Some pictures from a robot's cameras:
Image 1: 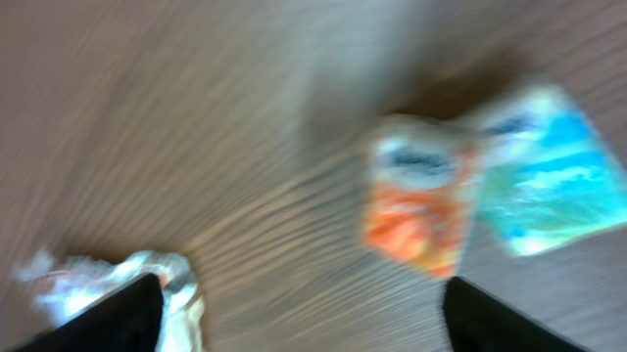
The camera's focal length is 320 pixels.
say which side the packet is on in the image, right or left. right
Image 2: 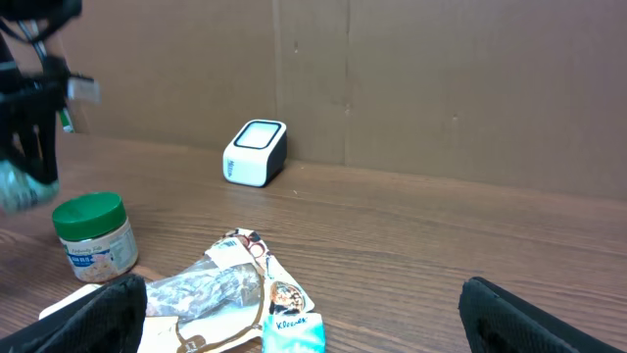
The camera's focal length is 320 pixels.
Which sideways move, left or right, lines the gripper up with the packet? left
